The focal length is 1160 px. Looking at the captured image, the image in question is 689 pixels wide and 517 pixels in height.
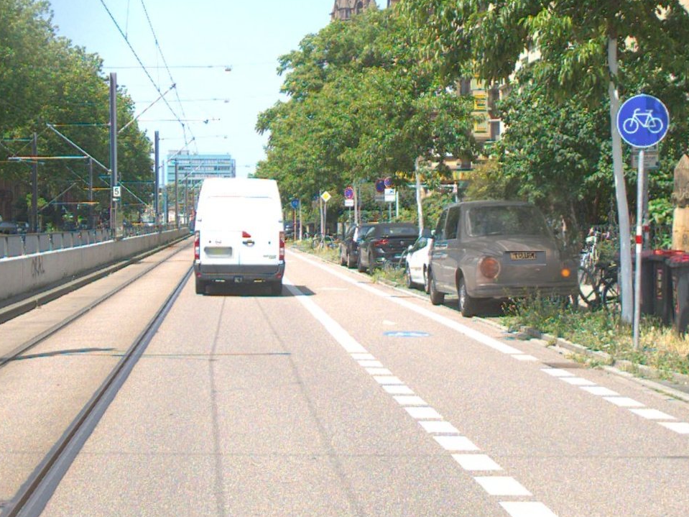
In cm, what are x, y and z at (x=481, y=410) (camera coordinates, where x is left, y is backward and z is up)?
(-120, -1034, -127)

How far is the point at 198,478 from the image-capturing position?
7.26 m

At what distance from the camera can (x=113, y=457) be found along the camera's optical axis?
7848 millimetres

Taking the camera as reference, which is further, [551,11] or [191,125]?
[191,125]

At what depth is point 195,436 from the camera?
8630 millimetres

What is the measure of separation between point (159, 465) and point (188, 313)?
13509 millimetres

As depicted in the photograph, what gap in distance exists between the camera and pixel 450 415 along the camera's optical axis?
10011 millimetres

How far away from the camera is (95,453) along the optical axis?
7.93 meters

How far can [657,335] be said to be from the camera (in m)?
14.8

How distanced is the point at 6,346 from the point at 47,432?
671cm

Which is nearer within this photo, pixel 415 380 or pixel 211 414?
pixel 211 414

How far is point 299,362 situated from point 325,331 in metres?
3.94

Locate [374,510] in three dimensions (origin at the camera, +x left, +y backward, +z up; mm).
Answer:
(-163, -6506, -1333)

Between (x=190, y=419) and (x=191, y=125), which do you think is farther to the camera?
(x=191, y=125)

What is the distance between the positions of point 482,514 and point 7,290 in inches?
651

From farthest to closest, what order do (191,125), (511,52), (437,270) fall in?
(191,125) > (437,270) > (511,52)

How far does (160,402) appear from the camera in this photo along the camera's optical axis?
10535 millimetres

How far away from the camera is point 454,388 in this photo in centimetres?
1170

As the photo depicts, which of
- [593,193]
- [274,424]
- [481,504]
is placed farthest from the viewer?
[593,193]

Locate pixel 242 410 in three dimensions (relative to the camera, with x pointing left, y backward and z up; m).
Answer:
(0.88, -9.98, -1.25)

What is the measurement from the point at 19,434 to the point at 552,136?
22.0 metres

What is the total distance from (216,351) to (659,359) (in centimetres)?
530

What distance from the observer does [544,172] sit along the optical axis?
29.3 meters
